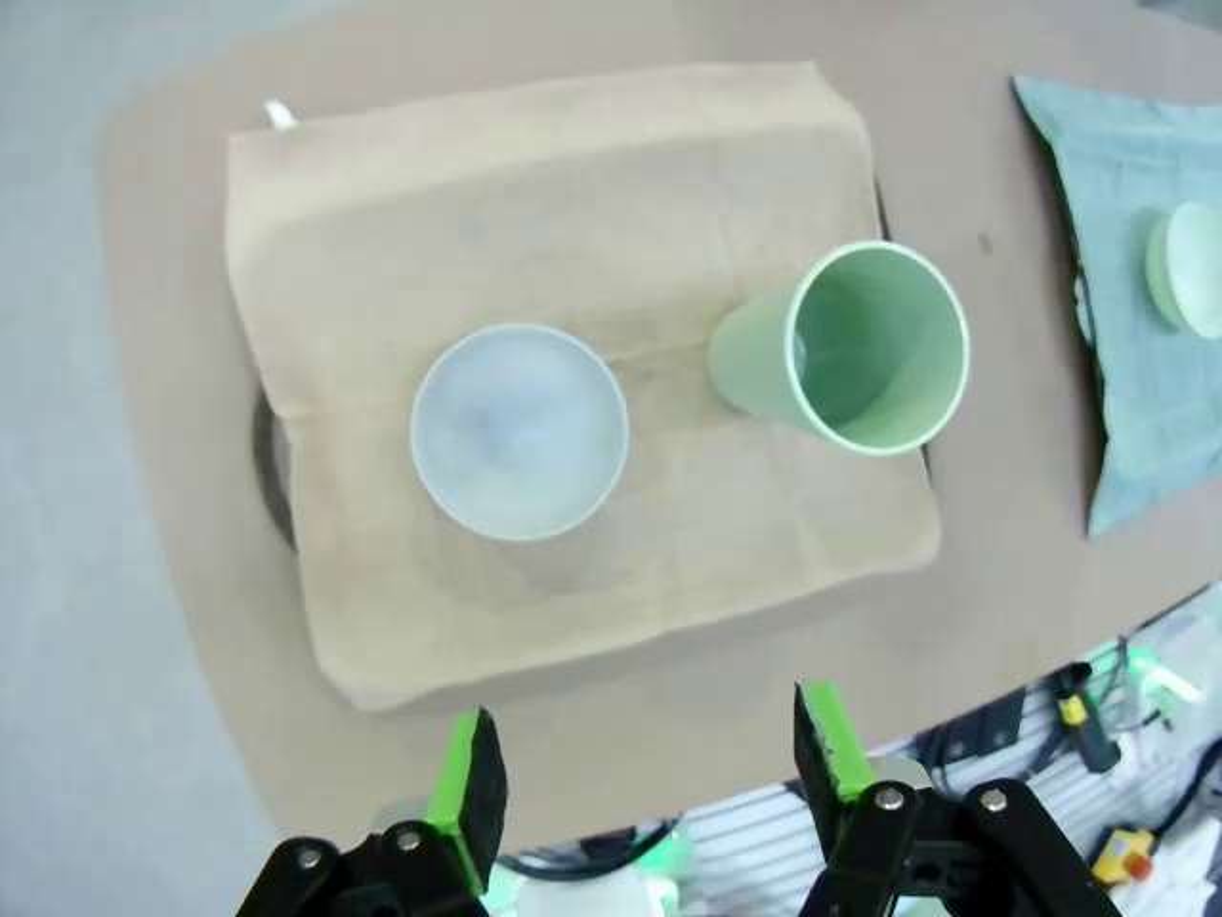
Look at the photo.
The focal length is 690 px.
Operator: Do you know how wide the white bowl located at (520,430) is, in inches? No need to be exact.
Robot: 5in
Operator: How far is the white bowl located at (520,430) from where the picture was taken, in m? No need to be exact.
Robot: 0.40m
